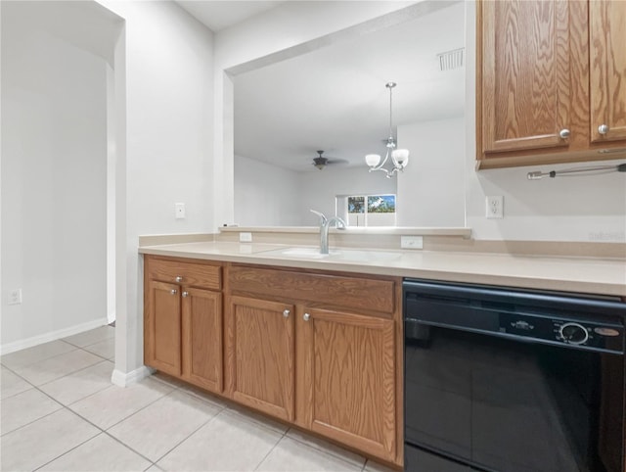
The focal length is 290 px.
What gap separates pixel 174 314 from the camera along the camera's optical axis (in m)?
1.78

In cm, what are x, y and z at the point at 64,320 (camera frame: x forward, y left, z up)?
(261, 227, -77)

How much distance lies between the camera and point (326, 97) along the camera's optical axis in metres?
3.63

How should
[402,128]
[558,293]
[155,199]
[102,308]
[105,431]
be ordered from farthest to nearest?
[402,128], [102,308], [155,199], [105,431], [558,293]

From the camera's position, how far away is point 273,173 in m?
7.55

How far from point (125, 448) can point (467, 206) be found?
204cm

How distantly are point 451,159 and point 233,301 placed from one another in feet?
12.5

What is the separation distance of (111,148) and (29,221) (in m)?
0.94

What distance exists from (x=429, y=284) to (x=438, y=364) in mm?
289

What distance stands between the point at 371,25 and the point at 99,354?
122 inches

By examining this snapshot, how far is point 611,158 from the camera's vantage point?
3.92 ft

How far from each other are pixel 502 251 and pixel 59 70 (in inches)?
146

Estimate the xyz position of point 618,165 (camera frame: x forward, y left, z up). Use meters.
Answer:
(1.21, -1.29, 0.29)

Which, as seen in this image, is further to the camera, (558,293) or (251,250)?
(251,250)

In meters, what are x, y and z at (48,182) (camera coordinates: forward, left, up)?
(2.52, 2.32, 0.47)

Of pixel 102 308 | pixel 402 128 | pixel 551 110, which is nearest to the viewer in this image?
pixel 551 110

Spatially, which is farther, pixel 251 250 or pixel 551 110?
pixel 251 250

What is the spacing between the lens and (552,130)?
1.10m

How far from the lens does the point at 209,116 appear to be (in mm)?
2416

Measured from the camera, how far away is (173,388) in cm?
184

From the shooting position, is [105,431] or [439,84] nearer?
[105,431]

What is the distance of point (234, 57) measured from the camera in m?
2.33

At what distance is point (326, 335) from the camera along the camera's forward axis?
4.17ft
